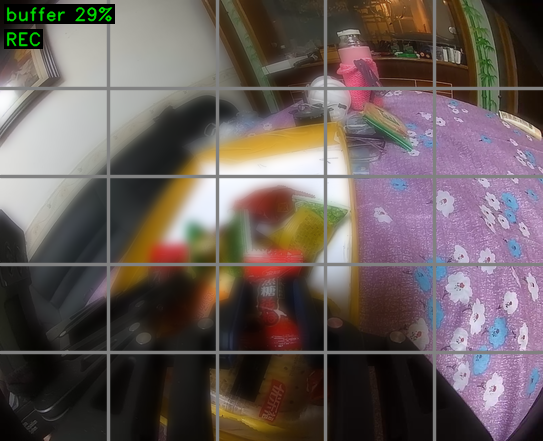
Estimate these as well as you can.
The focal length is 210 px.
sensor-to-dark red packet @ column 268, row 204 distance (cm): 17.9
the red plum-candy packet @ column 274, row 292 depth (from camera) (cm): 11.3
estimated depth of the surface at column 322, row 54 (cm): 93.9
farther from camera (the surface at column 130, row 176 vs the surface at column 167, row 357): surface at column 130, row 176
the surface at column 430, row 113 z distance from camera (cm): 27.0
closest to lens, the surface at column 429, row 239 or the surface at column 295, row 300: surface at column 295, row 300
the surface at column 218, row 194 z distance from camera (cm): 28.4
